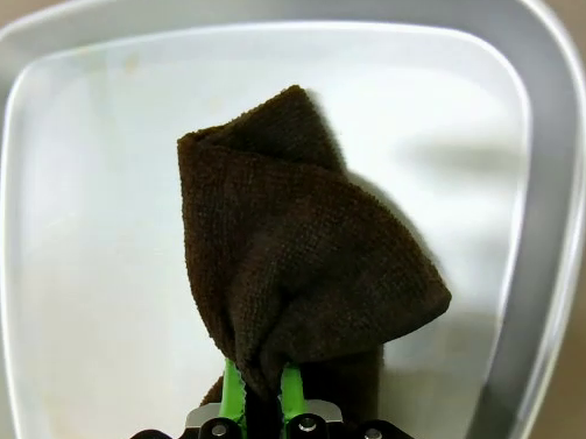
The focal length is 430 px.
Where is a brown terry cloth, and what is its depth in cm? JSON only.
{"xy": [308, 275], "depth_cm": 12.0}
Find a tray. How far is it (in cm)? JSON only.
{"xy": [445, 78], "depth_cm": 12.6}
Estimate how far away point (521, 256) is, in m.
0.122
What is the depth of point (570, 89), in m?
0.098
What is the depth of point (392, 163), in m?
0.139
